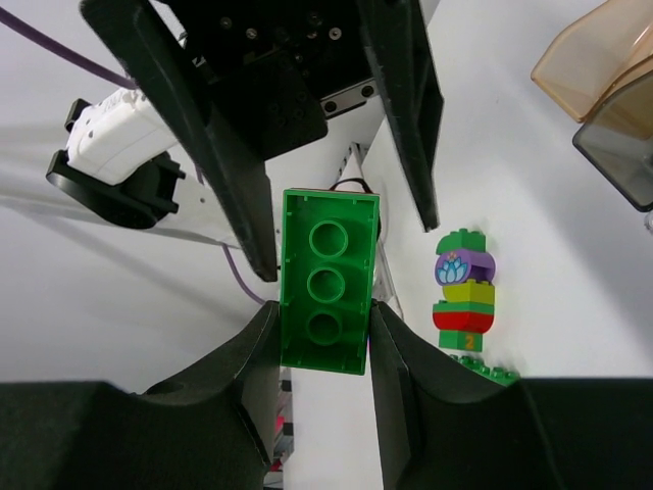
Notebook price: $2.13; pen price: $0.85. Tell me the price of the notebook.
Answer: The notebook costs $2.13.
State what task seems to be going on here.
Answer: Handling toy building blocks with grippers
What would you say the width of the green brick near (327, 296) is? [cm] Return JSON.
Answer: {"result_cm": 3.1}
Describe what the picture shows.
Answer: A black gripper holds a green toy brick up to the camera, with another black gripper on a robot arm behind it and colourful toy bricks and translucent containers on a white surface.
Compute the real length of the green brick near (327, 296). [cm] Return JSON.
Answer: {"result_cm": 6.3}
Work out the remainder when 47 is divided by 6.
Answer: The remainder is 5.
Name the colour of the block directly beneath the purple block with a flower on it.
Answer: Yellow
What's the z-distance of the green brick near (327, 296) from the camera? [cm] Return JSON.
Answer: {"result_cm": 13.9}
